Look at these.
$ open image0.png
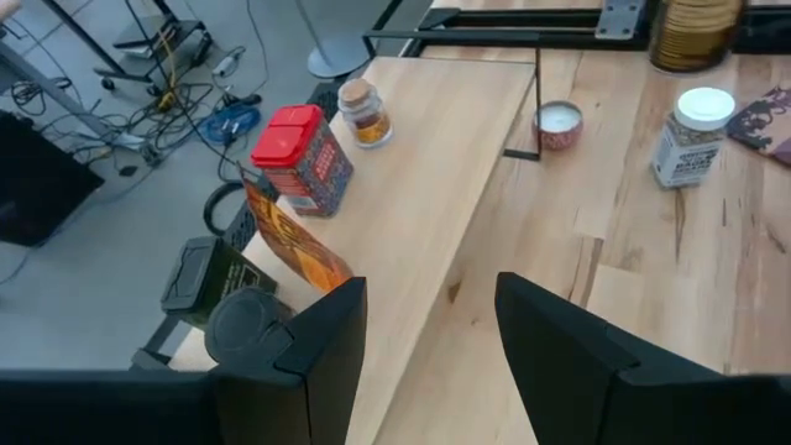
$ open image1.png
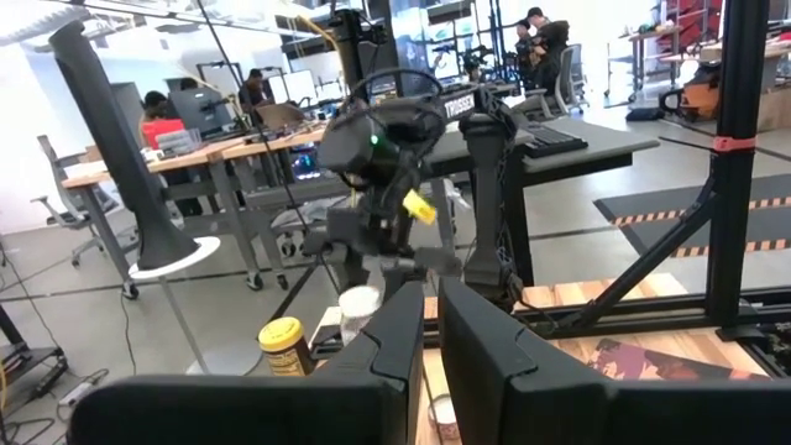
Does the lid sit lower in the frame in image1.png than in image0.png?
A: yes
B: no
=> A
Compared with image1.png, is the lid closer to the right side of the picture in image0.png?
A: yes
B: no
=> A
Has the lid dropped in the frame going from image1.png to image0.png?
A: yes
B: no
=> B
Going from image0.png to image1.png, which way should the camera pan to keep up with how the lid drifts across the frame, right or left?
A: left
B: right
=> A
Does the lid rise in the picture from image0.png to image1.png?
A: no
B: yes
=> A
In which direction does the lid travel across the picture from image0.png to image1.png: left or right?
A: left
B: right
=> A
